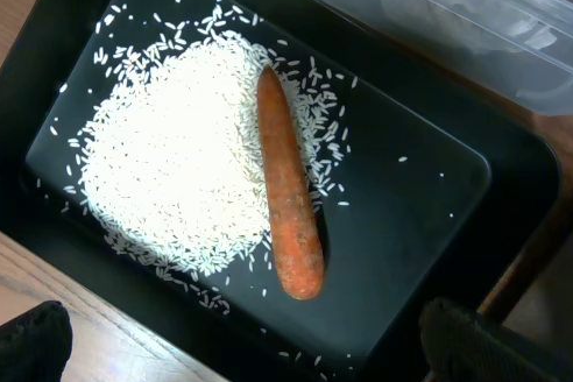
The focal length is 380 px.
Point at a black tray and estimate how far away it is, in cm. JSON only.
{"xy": [411, 254], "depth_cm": 22.3}
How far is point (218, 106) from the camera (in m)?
0.225
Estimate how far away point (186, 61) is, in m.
0.225
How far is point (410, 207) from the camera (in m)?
0.221
